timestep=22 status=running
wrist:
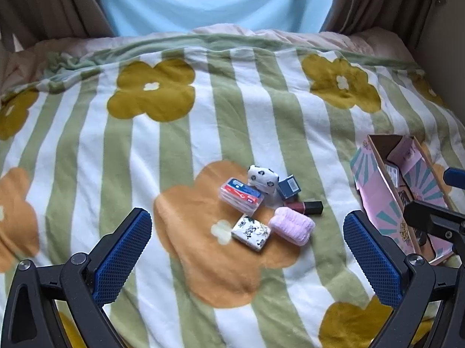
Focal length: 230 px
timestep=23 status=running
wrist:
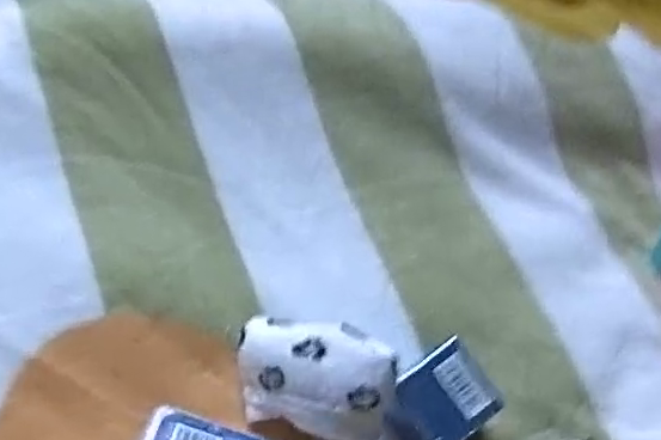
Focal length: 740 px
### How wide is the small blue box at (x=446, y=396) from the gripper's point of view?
approx. 5 centimetres

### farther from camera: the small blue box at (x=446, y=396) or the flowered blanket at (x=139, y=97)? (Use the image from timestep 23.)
the flowered blanket

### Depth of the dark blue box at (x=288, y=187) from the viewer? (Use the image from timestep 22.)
approx. 45 centimetres

